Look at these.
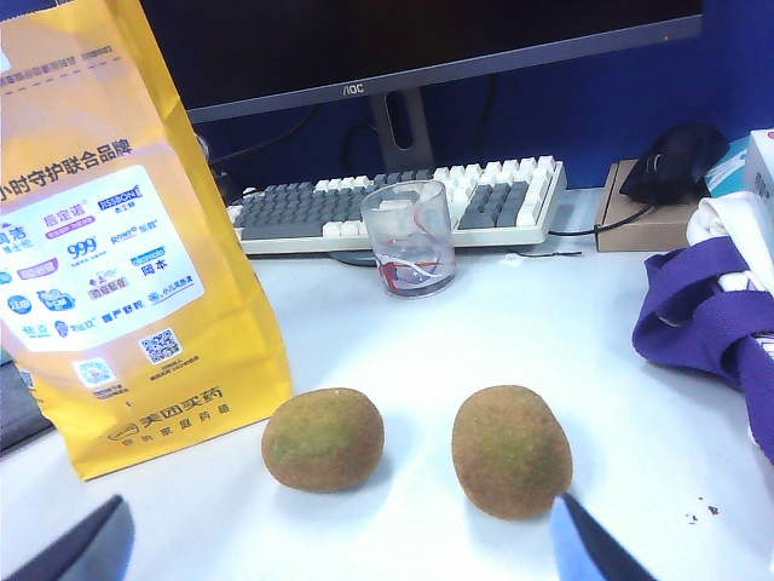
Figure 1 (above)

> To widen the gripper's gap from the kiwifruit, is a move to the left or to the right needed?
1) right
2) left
2
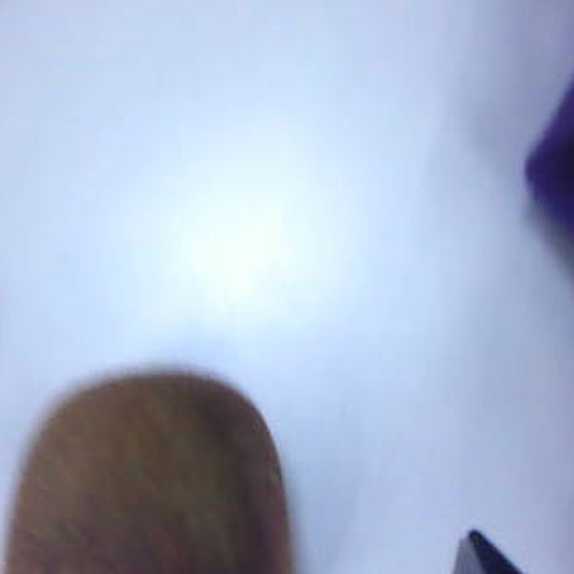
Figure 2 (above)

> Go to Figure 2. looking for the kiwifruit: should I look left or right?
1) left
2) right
1
